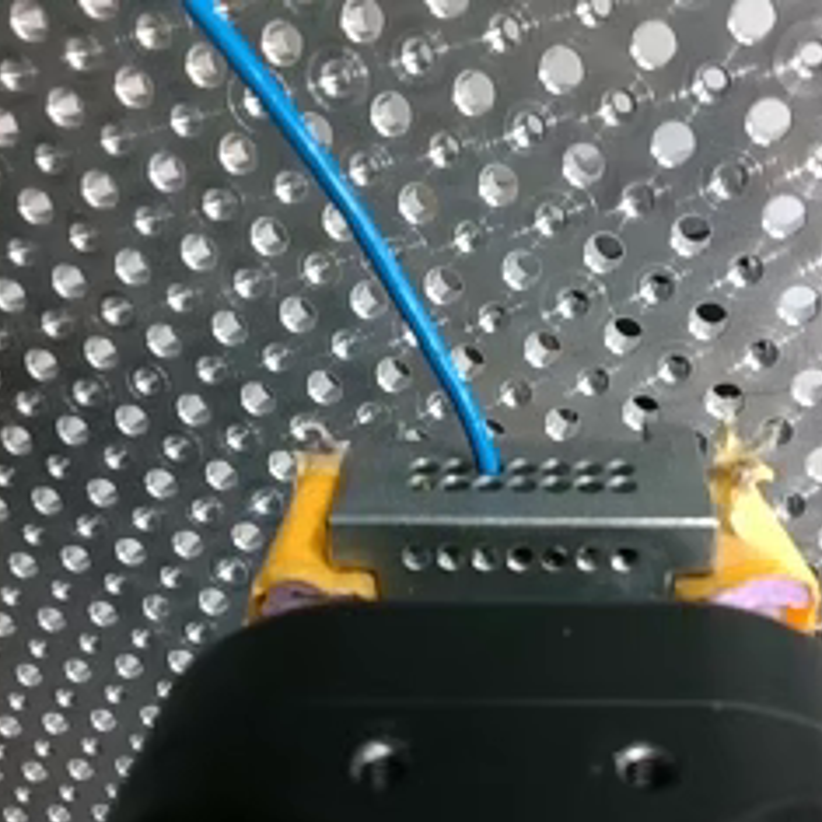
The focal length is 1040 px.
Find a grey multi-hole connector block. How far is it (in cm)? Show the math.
Pixel: (585, 526)
Endpoints: (330, 529), (711, 511)
Apparent size = sqrt((711 - 330)^2 + (529 - 511)^2) = 381 px
True size: about 4.3 cm
Depth = focal length * true size / apparent size = 1040 * 4.3 / 381 = 11.7 cm
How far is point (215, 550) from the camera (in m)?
0.309
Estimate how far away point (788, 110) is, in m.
0.220
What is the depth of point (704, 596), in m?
0.117
